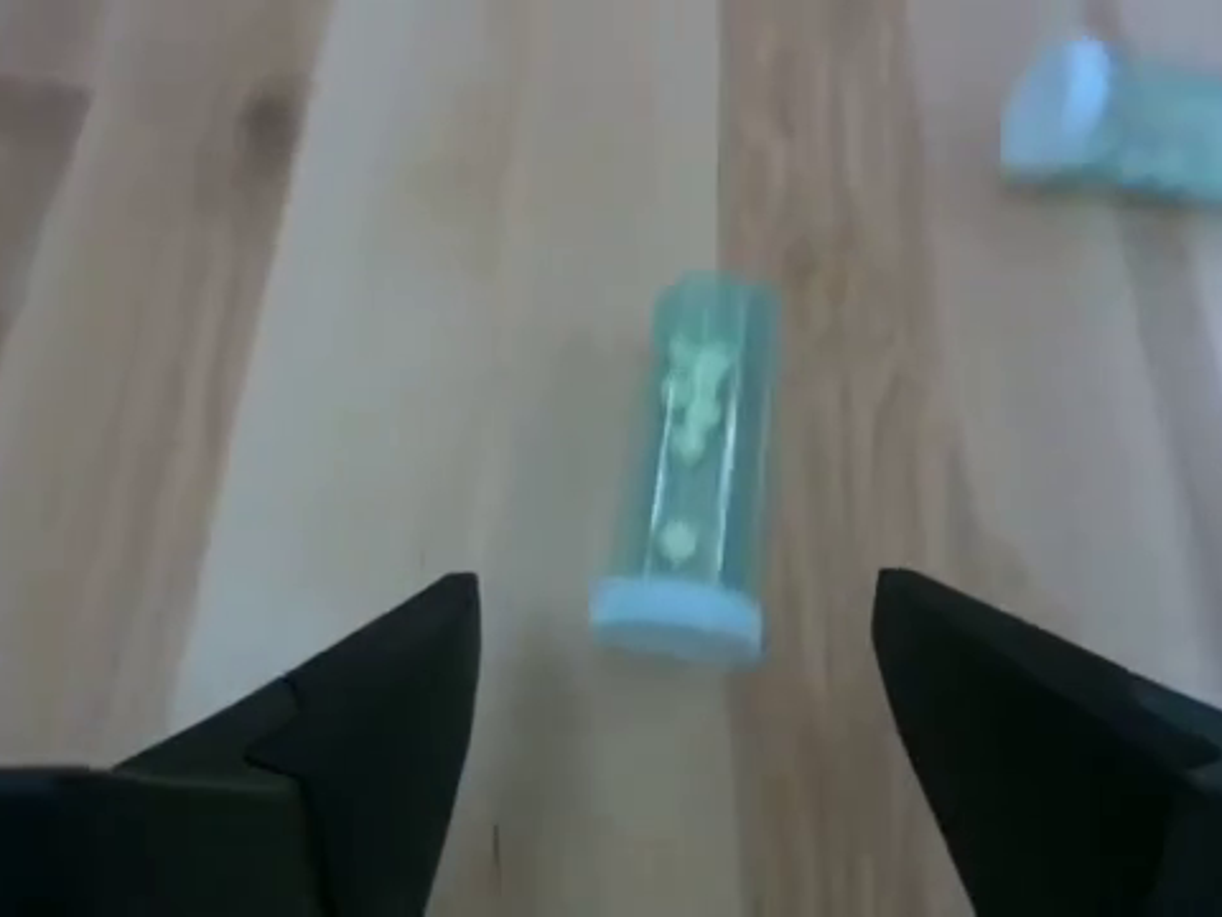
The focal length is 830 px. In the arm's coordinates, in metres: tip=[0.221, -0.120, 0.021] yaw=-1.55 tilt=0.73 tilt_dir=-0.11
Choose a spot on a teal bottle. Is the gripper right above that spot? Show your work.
Teal bottle: pixel (688, 472)
Going straight down, the gripper lands at: (655, 633)
Offset right in the picture: about 0.008 m
Offset up in the picture: about 0.030 m
Picture right, in the arm's axes = (cos(yaw), sin(yaw)) = (cos(-1.55), sin(-1.55)) = (0.021, -1.000)
Picture up, in the arm's axes = (-sin(yaw), cos(yaw)) = (1.000, 0.021)
Move = offset right * picture right + offset up * picture up = 0.008 * (0.021, -1.000) + 0.030 * (1.000, 0.021) = (0.030, -0.007) m
Target = tip + move = (0.221, -0.120) + (0.030, -0.007) = (0.251, -0.127) m
Length of the move = sqrt(0.030^2 + (-0.007)^2) = 0.031 m
Lined up (within 0.02 m)? 0.031 >= 0.02, so no
